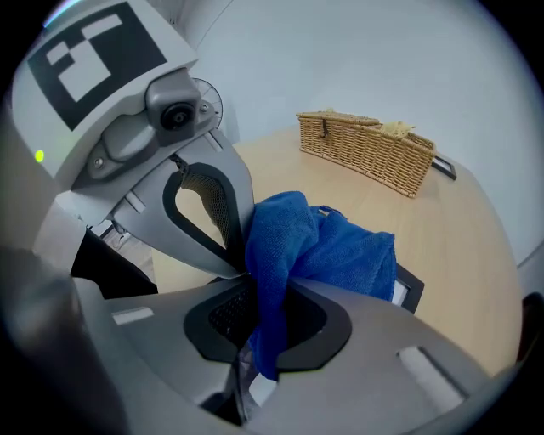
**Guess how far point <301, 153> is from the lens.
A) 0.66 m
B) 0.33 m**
B

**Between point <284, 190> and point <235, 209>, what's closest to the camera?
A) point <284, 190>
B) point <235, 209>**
B

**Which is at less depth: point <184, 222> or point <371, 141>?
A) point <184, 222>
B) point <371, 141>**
A

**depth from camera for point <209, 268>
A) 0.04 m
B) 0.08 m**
B

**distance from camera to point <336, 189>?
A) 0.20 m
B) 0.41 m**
A

